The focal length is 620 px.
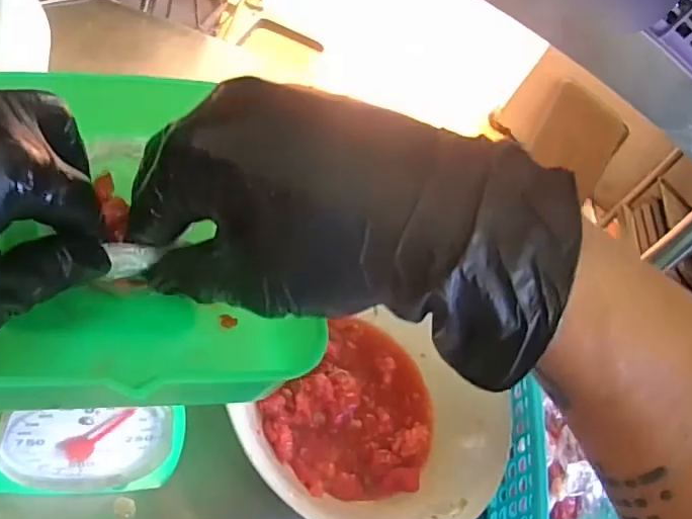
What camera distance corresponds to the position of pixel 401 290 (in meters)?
0.176

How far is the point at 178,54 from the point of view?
610mm

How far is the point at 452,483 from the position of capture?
41.1cm

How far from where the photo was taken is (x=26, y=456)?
28.9 centimetres

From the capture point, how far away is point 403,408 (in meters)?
0.457
